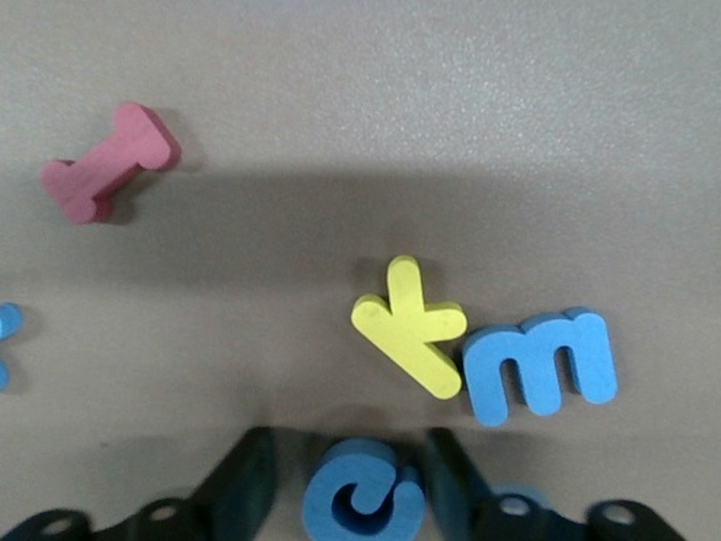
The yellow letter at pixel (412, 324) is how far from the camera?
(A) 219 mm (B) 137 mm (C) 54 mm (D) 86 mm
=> B
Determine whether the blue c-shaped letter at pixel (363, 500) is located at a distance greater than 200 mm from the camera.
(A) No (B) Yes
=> A
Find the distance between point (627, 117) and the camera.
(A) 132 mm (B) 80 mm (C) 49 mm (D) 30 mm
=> A
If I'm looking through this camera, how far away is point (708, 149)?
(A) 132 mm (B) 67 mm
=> A
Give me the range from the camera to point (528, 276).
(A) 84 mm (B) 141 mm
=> B
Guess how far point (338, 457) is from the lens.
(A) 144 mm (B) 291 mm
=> A
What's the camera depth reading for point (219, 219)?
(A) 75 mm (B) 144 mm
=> B
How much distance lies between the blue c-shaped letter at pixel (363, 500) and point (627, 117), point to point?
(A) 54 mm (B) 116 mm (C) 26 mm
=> B
